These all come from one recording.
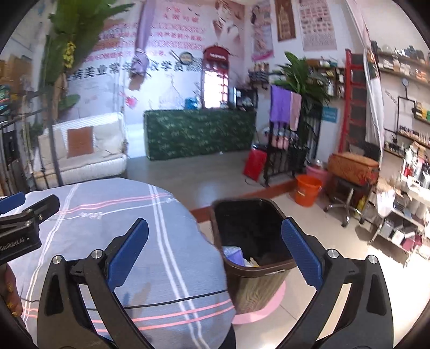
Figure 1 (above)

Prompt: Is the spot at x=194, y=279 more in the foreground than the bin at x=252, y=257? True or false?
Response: True

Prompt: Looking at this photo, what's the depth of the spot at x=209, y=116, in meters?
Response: Maybe 2.40 m.

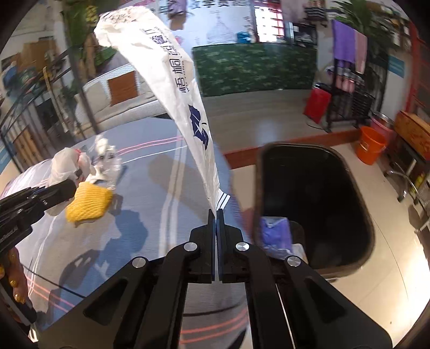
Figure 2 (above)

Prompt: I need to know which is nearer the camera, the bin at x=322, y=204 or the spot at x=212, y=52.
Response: The bin at x=322, y=204, it seems.

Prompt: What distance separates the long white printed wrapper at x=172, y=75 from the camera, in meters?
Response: Estimated at 0.08 m.

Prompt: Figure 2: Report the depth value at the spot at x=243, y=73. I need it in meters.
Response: I'd say 1.86 m.

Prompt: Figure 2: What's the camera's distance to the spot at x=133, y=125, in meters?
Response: That's 0.45 m.

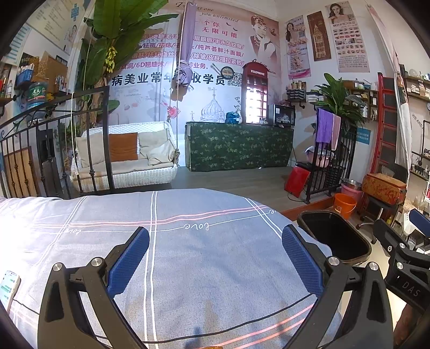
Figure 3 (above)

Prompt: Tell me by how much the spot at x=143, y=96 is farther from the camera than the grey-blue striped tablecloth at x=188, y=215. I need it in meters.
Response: Estimated 1.67 m.

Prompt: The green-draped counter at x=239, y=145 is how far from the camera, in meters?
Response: Around 2.44 m.

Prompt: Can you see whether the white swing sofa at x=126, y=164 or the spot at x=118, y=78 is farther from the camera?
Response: The farther one is the spot at x=118, y=78.

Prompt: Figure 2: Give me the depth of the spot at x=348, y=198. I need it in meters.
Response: The spot at x=348, y=198 sits about 0.24 m away.

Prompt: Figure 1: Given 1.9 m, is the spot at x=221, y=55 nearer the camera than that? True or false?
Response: False

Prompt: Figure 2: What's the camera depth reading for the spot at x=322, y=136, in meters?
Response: 1.13 m, roughly.

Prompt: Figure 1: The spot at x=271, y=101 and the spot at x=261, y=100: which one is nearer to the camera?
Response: Going with the spot at x=271, y=101.

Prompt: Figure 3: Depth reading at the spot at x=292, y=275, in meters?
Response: The camera is 0.24 m from the spot at x=292, y=275.

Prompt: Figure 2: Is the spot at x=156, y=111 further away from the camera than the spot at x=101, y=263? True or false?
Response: True

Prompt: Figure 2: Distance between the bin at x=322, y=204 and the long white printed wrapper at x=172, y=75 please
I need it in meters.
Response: ~0.43 m

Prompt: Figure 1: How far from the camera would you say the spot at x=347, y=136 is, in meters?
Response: That's 1.36 m.

